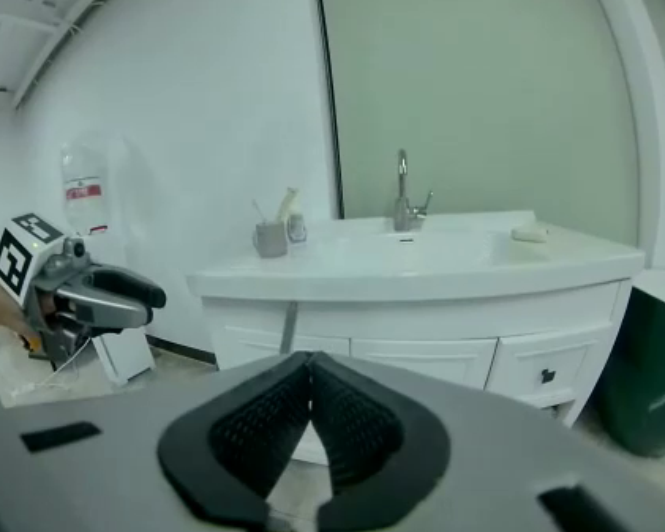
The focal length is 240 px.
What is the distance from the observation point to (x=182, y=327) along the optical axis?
1265 mm

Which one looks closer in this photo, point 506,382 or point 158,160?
point 506,382

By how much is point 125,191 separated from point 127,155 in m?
0.21

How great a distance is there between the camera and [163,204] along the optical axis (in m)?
1.03

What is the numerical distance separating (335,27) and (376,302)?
1132 millimetres

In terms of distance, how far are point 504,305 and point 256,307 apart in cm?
48.6

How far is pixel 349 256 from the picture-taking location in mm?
735

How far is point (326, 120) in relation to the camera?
0.81 meters

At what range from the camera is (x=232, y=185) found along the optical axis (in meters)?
0.93

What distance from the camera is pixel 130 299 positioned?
8.12 inches

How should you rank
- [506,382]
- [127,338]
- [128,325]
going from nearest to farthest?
1. [128,325]
2. [506,382]
3. [127,338]

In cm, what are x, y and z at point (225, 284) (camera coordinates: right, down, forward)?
(-20.9, 4.1, 44.4)

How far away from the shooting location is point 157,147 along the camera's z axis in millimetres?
936

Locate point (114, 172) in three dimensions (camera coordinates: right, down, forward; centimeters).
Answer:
(-128.6, -52.1, 102.0)

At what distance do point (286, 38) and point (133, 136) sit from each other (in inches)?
38.55

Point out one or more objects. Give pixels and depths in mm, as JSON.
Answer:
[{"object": "broom handle", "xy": [288, 327], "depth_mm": 479}]

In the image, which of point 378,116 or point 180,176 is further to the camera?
point 180,176

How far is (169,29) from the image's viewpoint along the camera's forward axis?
2.321ft
